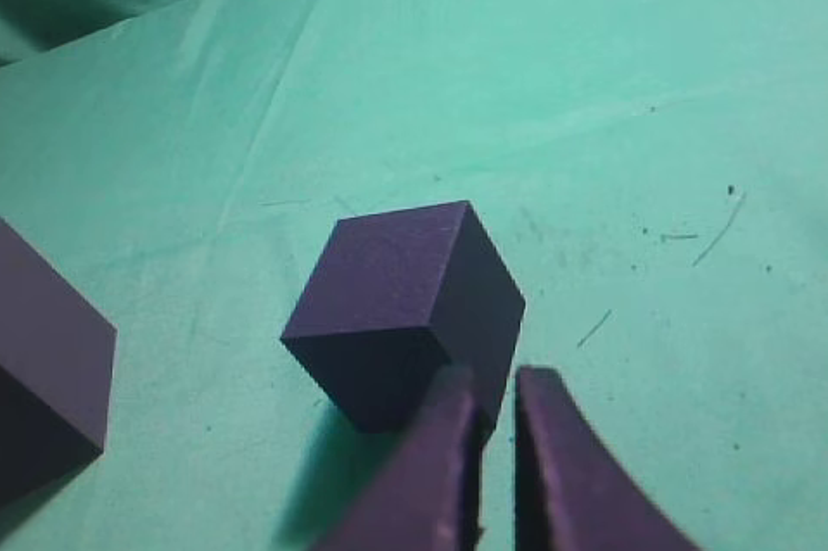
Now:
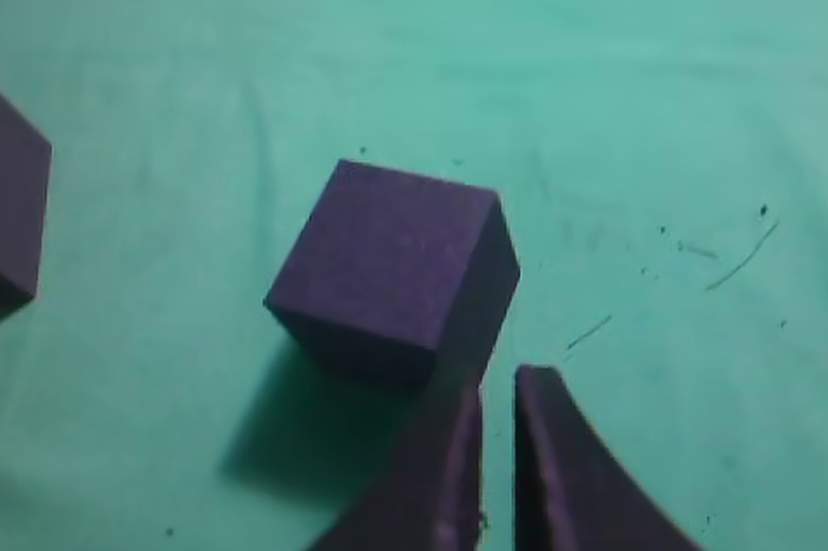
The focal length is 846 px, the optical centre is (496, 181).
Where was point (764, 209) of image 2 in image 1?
[731, 188]
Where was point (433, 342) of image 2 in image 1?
[426, 319]
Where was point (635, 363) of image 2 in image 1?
[640, 339]
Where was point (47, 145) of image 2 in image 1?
[112, 330]
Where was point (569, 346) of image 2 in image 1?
[578, 344]
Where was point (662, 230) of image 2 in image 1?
[645, 231]
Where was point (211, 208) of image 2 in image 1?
[251, 337]
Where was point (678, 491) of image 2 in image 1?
[701, 430]
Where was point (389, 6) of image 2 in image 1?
[387, 149]
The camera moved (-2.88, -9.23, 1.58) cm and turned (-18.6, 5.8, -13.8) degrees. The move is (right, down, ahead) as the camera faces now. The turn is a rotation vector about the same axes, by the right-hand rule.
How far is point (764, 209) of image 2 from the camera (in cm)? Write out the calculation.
Same point in image 1: (731, 188)
Lens distortion: small
Without the rotation = (731, 188) rotated by (18.6, -5.8, 13.8) degrees = (674, -42)
Parallax in y = -42 − 209 = -251 px
Pixels from centre = -42 − 181 = -223 px
Depth = (focal length × move down − pixels from centre × move ahead) ÷ parallax = (846 × (-9.23) − (-223) × 1.58) ÷ (-251) = (-7808.58 − (-352.34)) ÷ (-251) = -7456.24 ÷ (-251) = 29.7 cm
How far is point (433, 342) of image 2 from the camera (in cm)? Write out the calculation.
Same point in image 1: (426, 319)
Lens distortion: small
Without the rotation = (426, 319) rotated by (18.6, -5.8, 13.8) degrees = (340, 13)
Parallax in y = 13 − 342 = -329 px
Pixels from centre = 13 − 181 = -168 px
Depth = (focal length × move down − pixels from centre × move ahead) ÷ parallax = (846 × (-9.23) − (-168) × 1.58) ÷ (-329) = (-7808.58 − (-265.44)) ÷ (-329) = -7543.14 ÷ (-329) = 22.9 cm
